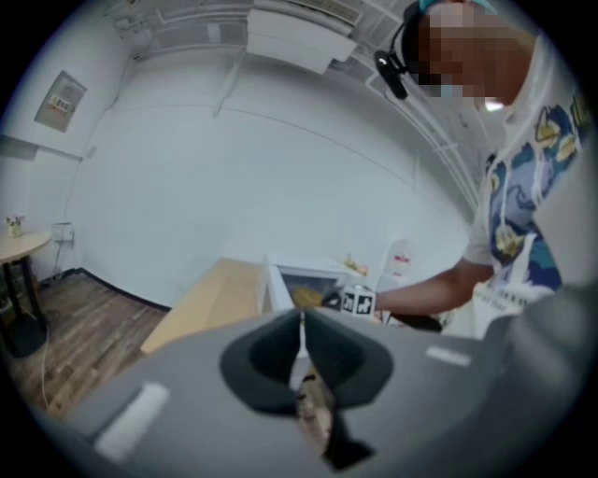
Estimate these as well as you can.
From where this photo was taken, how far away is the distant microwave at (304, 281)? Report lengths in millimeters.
About 785 millimeters.

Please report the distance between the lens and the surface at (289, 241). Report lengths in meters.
About 1.272 meters.

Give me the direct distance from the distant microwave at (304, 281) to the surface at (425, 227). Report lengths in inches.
About 90.8 inches.

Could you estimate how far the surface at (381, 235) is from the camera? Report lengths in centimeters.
About 156.5 centimeters.

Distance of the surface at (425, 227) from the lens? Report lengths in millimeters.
About 1837 millimeters.

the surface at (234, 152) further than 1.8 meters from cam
No.

